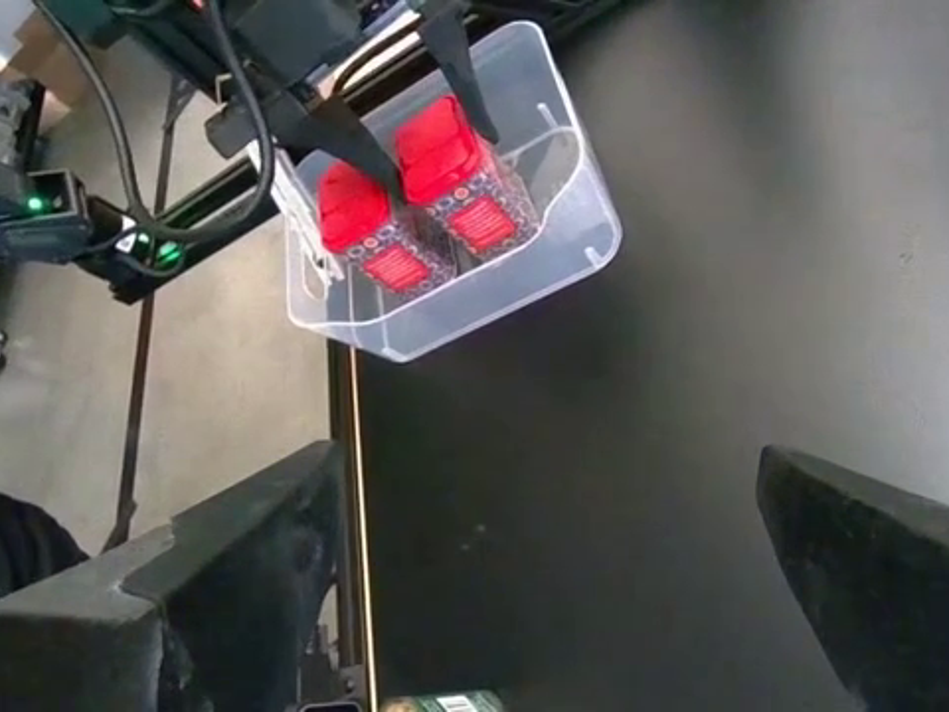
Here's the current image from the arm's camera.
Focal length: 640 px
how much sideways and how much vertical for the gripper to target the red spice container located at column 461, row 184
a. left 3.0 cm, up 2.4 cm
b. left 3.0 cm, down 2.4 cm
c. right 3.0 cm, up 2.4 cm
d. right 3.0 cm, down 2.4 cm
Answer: a.
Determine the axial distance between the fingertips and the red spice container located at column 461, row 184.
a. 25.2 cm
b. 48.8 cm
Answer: a.
